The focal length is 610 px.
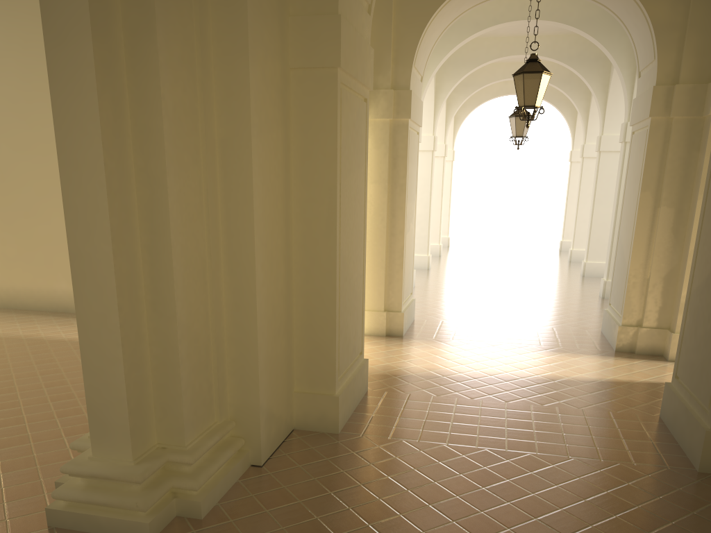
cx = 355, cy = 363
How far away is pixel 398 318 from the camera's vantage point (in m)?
10.6

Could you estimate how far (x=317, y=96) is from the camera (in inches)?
222

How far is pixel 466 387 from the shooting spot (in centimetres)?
803

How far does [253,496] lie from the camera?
16.9 ft

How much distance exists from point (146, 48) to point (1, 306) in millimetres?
10266

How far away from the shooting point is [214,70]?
4801 mm

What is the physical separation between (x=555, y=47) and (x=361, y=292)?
13626 mm

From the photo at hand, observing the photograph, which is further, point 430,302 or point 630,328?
point 430,302

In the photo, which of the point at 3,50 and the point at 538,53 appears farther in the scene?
the point at 538,53

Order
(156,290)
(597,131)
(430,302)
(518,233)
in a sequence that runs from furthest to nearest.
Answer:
1. (518,233)
2. (597,131)
3. (430,302)
4. (156,290)

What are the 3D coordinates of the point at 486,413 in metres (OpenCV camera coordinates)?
(1.53, 0.59, 7.11)

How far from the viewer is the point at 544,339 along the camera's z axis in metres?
10.6

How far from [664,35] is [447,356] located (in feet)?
18.1

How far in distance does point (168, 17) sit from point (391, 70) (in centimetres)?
610

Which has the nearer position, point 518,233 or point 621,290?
point 621,290

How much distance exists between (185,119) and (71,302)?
8770mm

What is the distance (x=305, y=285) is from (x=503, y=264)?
15.8 meters

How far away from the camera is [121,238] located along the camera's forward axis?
4.28 m

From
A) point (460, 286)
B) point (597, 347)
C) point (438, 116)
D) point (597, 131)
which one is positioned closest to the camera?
point (597, 347)

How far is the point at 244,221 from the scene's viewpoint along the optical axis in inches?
200

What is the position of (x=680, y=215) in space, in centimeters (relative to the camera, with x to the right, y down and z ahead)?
(488, -223, 915)

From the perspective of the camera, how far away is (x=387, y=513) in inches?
194

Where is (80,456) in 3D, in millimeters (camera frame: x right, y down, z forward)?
(-2148, 727, 4757)
